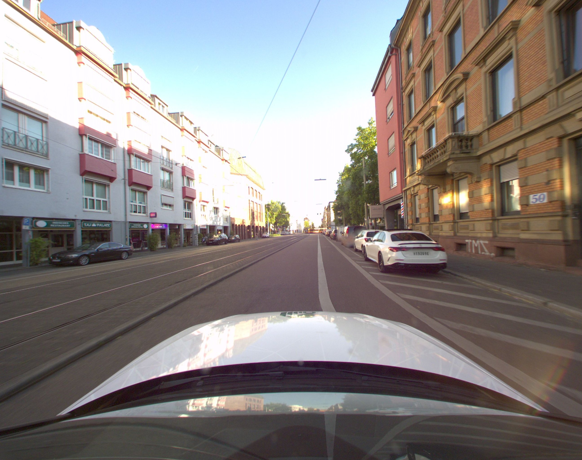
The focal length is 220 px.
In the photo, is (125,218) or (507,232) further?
(125,218)

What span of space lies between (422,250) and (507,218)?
14.5 ft

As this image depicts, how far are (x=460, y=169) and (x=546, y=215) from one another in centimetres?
343

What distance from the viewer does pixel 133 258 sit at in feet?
60.0

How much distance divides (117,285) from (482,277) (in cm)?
1065

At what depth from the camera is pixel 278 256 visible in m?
13.1

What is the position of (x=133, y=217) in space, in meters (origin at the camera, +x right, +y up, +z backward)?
(-15.78, 1.12, -21.20)

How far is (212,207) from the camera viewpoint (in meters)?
37.5

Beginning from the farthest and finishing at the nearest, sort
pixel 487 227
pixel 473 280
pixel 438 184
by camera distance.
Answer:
1. pixel 438 184
2. pixel 487 227
3. pixel 473 280

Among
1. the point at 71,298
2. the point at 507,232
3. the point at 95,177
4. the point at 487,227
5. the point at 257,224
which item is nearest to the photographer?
the point at 71,298

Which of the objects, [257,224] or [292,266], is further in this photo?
[257,224]

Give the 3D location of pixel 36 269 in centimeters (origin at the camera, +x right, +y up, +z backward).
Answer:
(-1580, -248, -1332)

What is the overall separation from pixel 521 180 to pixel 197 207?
33.9m

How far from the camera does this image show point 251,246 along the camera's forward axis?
21.9 metres

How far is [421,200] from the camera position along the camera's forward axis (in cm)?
1445

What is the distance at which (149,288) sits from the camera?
20.0ft

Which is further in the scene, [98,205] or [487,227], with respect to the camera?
[98,205]

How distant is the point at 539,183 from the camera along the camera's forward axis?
22.2ft

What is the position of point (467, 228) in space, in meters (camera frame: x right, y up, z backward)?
(8.21, 0.03, -10.40)

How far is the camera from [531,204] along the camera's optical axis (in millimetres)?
7036

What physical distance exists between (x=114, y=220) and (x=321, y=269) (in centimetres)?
2029

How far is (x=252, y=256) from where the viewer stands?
13.2 meters

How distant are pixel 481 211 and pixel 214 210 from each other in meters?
37.3
